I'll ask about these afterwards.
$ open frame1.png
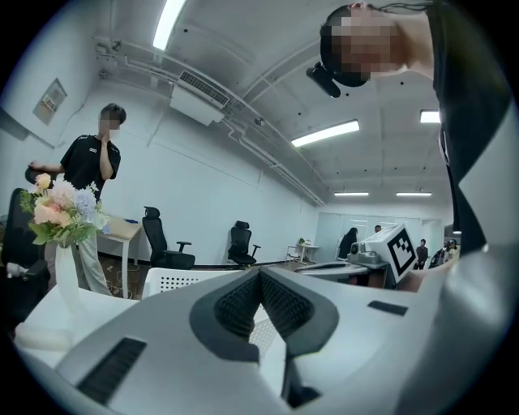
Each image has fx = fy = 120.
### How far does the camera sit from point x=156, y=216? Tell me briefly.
In camera coordinates, point x=156, y=216 has a depth of 152 centimeters.

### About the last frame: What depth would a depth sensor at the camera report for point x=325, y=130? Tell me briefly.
Point x=325, y=130 has a depth from the camera of 167 centimeters.

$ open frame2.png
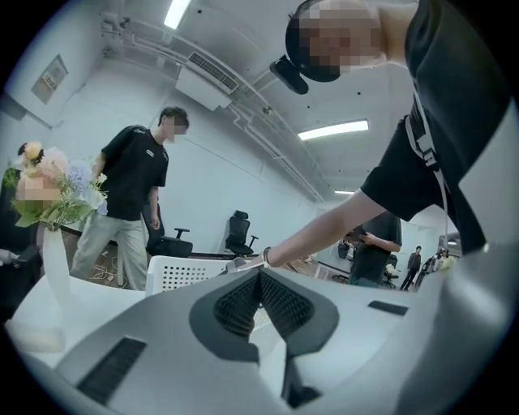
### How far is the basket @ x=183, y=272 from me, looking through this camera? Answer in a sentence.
The basket @ x=183, y=272 has a depth from the camera of 30 centimeters.

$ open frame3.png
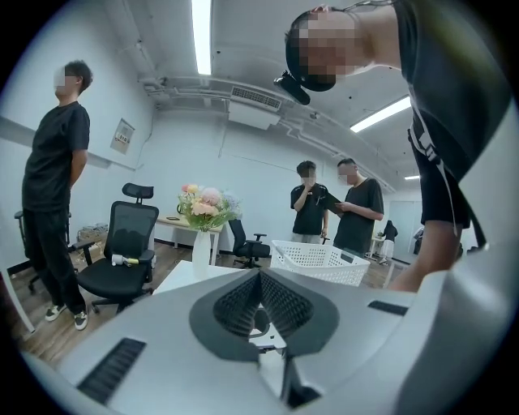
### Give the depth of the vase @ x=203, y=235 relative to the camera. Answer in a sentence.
Along the camera's viewing axis, the vase @ x=203, y=235 is 46 centimeters out.

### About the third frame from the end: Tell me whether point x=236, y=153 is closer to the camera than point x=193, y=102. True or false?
false

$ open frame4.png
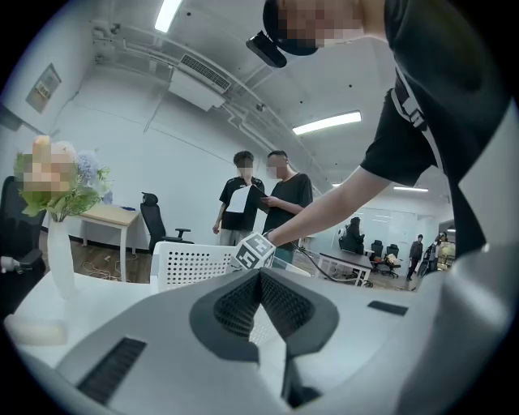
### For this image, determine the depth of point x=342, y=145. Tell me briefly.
Measured from the camera, point x=342, y=145 is 312 centimeters away.

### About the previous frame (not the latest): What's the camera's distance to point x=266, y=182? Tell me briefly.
The range from the camera to point x=266, y=182 is 272 centimeters.

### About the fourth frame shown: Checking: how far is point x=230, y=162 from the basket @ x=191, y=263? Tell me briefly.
distance from point x=230, y=162 to the basket @ x=191, y=263 is roughly 268 centimeters

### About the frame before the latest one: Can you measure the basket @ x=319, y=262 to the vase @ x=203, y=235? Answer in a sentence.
The basket @ x=319, y=262 and the vase @ x=203, y=235 sit about 59 centimeters from each other.

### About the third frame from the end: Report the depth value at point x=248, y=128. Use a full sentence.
The distance between the camera and point x=248, y=128 comes out to 226 centimeters.

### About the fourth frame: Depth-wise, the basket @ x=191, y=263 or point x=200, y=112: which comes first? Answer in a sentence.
Of the basket @ x=191, y=263 and point x=200, y=112, the lower depth value goes to the basket @ x=191, y=263.

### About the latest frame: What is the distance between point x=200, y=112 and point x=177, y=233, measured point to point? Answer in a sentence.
The direct distance between point x=200, y=112 and point x=177, y=233 works out to 249 centimeters.

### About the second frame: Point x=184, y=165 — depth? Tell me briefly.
The z-distance from the camera to point x=184, y=165 is 199 centimeters.

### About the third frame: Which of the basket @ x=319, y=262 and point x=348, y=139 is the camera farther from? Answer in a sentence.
Of the basket @ x=319, y=262 and point x=348, y=139, the camera is farther from point x=348, y=139.

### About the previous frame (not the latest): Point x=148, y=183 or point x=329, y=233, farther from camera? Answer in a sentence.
In terms of distance to the camera, between point x=148, y=183 and point x=329, y=233 the larger belongs to point x=329, y=233.

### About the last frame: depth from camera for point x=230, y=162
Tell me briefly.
Point x=230, y=162 is at a depth of 268 centimeters.

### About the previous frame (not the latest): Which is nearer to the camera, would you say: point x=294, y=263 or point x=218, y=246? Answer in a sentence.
Comparing point x=294, y=263 with point x=218, y=246, the nearer to the camera is point x=294, y=263.

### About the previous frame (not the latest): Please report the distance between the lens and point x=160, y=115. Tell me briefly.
The z-distance from the camera to point x=160, y=115 is 203 centimeters.

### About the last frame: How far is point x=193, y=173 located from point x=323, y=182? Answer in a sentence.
The real-world distance between point x=193, y=173 and point x=323, y=182 is approximately 558 centimeters.

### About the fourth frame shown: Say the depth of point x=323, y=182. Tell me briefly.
The photo places point x=323, y=182 at a depth of 554 centimeters.

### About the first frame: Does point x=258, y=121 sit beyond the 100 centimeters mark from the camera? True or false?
true

